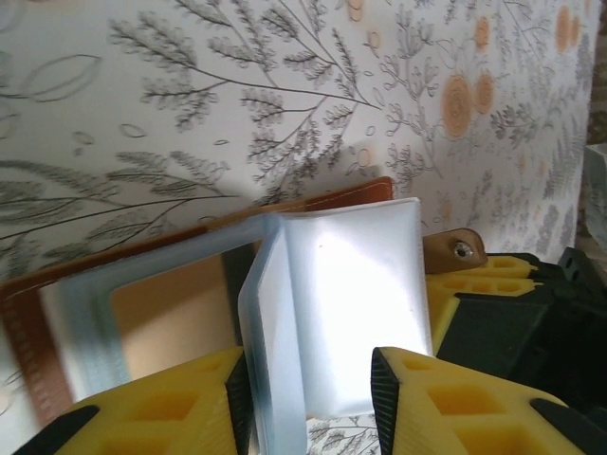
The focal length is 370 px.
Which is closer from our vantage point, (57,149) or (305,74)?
(57,149)

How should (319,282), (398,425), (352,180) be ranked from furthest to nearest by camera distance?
1. (352,180)
2. (319,282)
3. (398,425)

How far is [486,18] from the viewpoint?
0.797ft

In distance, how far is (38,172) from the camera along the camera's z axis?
0.094 meters

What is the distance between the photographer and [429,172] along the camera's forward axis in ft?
0.732

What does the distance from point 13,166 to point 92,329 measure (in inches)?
1.90

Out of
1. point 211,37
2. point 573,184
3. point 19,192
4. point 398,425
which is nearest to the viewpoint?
point 398,425

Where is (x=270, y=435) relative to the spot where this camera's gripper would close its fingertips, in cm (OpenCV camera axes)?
(-1.1, 2.0, 0.2)

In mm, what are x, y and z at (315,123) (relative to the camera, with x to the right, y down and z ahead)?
(4, -44, 156)

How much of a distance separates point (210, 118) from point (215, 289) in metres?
0.058

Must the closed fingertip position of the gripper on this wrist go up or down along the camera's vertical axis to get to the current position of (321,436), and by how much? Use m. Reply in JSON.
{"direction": "down", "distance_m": 0.074}

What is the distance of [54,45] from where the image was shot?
9.3cm

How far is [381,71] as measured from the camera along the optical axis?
7.08 inches

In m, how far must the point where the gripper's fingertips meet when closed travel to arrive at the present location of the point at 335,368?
0.059

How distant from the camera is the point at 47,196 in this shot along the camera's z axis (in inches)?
3.80

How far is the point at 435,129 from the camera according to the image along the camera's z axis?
0.221 m

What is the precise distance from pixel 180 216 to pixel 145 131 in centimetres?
2.9

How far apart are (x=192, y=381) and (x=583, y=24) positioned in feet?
1.677

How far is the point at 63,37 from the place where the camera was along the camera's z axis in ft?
0.307

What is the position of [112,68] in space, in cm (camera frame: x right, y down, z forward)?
(-5.4, -4.4, 10.2)

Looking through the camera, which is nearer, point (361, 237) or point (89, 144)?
point (89, 144)

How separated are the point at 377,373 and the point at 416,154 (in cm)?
15.2

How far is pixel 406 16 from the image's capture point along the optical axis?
186mm

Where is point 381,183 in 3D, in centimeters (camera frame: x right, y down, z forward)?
(3.8, -2.3, 18.7)

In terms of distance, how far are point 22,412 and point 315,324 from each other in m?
0.093

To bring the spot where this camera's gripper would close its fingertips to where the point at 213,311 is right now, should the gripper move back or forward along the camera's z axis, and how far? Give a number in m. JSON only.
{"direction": "forward", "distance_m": 0.035}

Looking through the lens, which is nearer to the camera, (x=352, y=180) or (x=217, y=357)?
(x=217, y=357)
